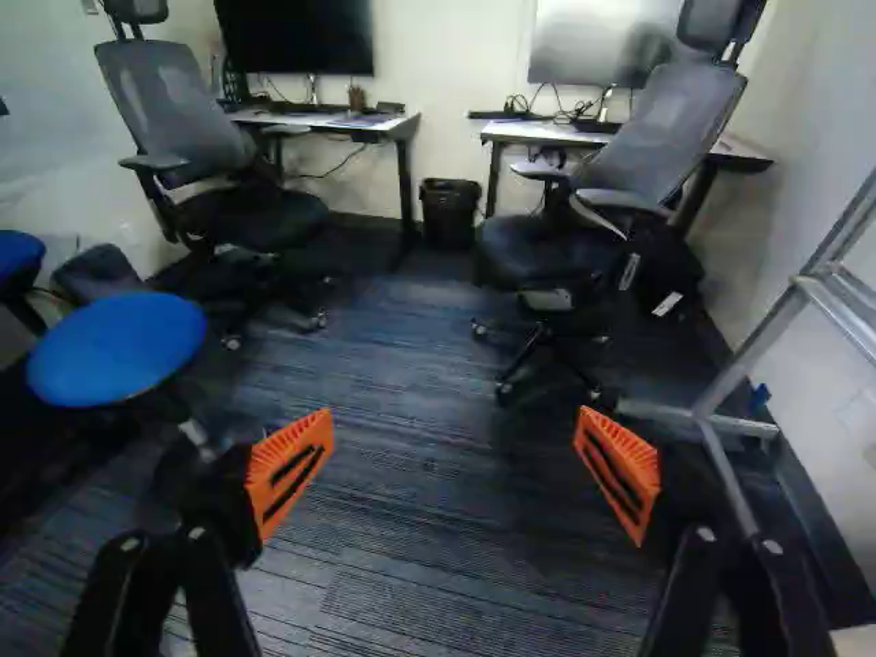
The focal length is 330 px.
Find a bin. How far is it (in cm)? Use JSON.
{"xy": [449, 210], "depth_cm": 205.0}
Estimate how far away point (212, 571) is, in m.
0.092
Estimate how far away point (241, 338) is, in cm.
149.1
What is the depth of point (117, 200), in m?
1.528
